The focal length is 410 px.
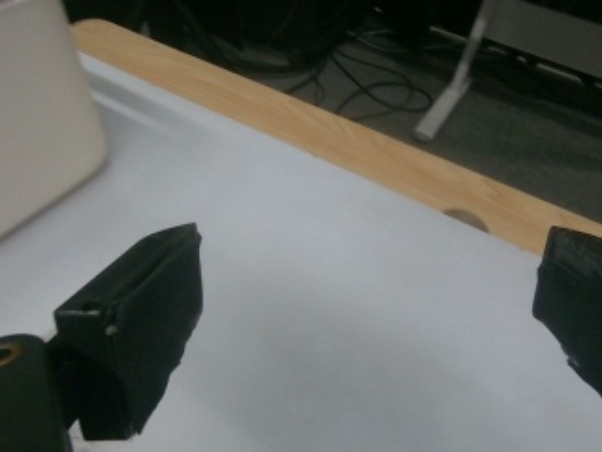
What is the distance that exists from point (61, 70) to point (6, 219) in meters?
0.110

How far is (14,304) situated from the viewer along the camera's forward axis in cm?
27.8

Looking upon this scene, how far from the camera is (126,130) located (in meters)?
0.395

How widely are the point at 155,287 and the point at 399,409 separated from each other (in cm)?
22.0

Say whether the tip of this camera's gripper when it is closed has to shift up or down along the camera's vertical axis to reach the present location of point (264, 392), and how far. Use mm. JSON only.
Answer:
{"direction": "down", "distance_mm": 95}

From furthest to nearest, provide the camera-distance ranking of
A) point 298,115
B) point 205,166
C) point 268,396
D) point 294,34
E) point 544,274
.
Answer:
point 294,34
point 298,115
point 205,166
point 268,396
point 544,274

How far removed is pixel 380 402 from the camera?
0.251 m

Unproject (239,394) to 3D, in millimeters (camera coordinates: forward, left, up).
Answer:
(250, 37, -102)

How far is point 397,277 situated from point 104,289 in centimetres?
26.6

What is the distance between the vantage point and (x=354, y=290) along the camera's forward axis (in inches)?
11.83

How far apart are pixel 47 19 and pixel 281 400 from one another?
26.9 centimetres

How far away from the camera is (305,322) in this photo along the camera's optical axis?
28.2 cm

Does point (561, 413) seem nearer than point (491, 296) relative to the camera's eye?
Yes

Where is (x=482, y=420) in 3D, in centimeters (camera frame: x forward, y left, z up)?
(24.7, -11.3, -12.1)

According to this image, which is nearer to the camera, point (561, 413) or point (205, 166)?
point (561, 413)

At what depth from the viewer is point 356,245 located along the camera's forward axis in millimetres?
326

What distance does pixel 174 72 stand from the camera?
503 millimetres

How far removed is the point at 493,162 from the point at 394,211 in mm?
1201

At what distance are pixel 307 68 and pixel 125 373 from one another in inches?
68.78

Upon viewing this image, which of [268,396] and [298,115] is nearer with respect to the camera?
[268,396]

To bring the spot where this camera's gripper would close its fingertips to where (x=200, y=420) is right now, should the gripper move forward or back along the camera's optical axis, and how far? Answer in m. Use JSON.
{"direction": "forward", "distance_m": 0.127}

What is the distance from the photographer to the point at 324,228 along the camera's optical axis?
335mm

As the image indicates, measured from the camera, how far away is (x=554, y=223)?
0.384 metres

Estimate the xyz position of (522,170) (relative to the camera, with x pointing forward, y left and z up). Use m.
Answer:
(1.363, -0.764, 0.192)

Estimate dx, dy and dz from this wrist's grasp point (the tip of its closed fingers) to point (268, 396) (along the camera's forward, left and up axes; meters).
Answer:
(0.138, 0.036, -0.097)

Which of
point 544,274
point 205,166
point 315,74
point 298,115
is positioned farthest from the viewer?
point 315,74

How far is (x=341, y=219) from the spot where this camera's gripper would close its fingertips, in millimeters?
233
